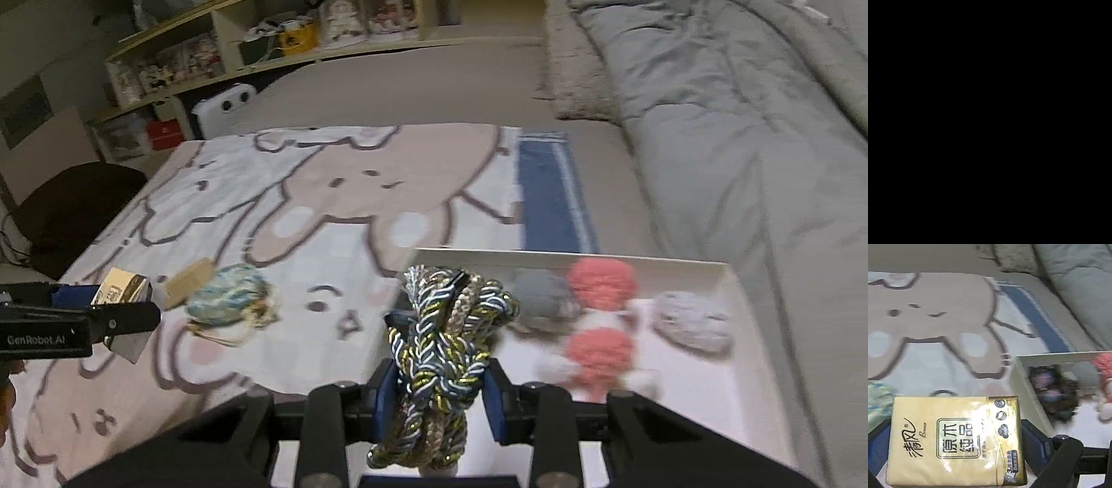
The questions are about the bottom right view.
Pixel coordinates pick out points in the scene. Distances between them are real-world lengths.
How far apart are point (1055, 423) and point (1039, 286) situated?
520 millimetres

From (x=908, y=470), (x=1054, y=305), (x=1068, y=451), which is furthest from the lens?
(x=1054, y=305)

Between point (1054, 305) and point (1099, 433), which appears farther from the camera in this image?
point (1054, 305)

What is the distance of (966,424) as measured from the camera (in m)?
0.13

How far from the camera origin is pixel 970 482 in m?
0.11

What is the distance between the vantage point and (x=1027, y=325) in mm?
521

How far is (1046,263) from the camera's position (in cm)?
72.4

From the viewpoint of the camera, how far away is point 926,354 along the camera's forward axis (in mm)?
417

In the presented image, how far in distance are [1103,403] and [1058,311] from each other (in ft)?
1.10

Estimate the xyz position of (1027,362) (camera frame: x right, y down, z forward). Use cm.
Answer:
(5.6, -0.5, 39.6)

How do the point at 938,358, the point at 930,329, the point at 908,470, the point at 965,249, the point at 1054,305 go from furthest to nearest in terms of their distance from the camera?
the point at 965,249 → the point at 1054,305 → the point at 930,329 → the point at 938,358 → the point at 908,470

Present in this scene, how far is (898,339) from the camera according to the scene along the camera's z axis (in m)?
0.42

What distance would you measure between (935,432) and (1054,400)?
0.23 metres

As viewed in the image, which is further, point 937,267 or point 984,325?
point 937,267

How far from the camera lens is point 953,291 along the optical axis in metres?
0.57

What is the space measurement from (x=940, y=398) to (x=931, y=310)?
402 millimetres

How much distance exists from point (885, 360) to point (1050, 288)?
57.3 cm

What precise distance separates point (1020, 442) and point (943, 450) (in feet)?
0.12

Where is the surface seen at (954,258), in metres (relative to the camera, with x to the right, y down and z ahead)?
(-0.104, -0.335, 0.778)

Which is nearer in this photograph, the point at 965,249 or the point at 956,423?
the point at 956,423

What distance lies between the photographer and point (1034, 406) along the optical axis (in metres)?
0.33

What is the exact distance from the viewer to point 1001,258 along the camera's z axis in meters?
0.79

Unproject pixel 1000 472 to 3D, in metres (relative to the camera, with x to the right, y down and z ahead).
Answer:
(0.006, 0.050, 0.118)
